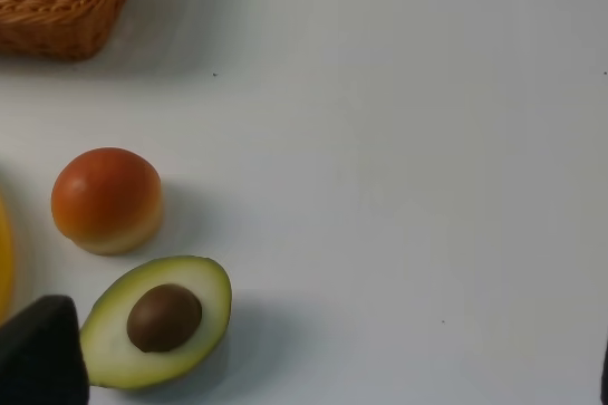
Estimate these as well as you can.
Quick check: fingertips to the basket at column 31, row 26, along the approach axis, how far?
38.2 cm
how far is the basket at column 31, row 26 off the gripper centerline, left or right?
Left: 19.6 cm
